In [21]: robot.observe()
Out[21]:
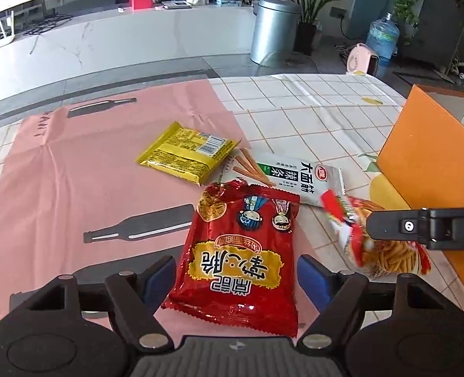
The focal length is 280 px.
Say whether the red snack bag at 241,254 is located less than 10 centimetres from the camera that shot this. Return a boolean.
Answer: False
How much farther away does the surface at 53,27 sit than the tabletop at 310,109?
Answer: Approximately 67.2 centimetres
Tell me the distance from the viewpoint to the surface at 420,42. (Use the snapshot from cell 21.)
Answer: Approximately 196.3 centimetres
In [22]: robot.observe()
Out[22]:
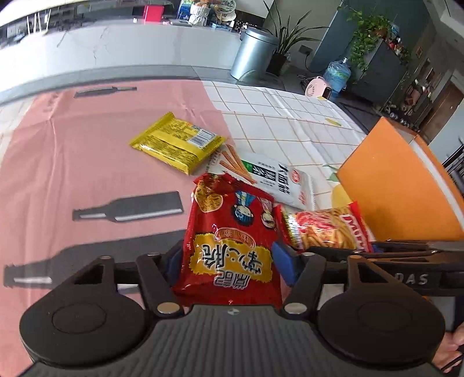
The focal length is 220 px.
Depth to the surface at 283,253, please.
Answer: Approximately 11.8 centimetres
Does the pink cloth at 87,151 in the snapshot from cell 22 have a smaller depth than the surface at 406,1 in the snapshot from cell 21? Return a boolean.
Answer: True
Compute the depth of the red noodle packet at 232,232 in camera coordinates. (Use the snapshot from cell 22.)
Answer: Approximately 14.9 centimetres
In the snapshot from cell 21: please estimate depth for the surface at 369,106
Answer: Approximately 42.3 centimetres
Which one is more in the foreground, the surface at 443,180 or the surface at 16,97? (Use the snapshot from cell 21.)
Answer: The surface at 443,180
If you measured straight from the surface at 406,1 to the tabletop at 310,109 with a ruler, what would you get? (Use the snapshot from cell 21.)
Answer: Approximately 250.0 centimetres
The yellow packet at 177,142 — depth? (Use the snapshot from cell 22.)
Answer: Approximately 21.7 centimetres
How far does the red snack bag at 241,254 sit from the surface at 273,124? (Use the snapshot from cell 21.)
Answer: Approximately 20.6 centimetres
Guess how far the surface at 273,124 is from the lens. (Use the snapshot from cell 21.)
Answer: Approximately 34.2 centimetres
